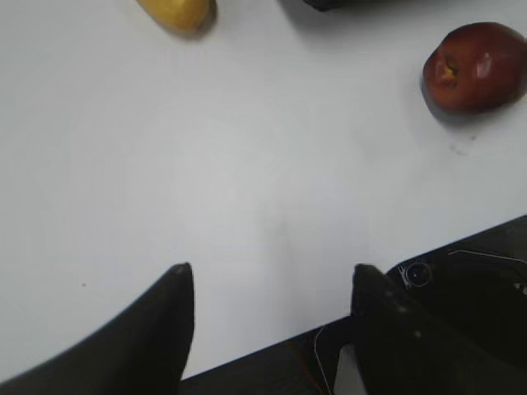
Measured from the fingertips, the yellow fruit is 11.8 in away.
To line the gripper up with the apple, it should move 5.9 in to the right and 2.0 in up.
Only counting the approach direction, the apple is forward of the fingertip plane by 8.2 in.
